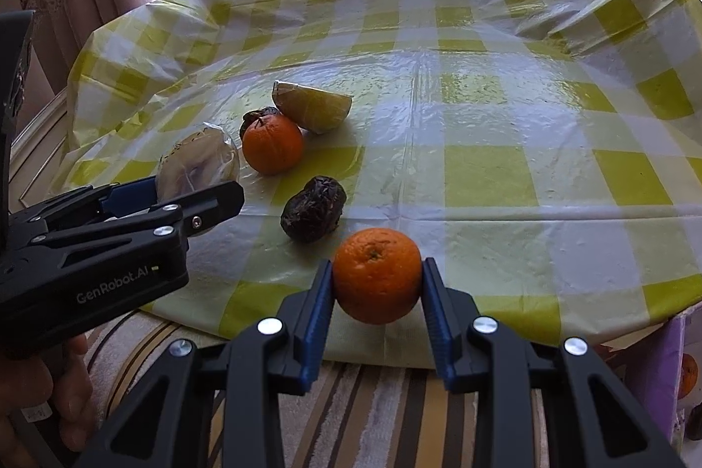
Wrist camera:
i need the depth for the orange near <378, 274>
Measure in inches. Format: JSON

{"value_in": 4.1}

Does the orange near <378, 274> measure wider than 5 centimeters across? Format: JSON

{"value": false}

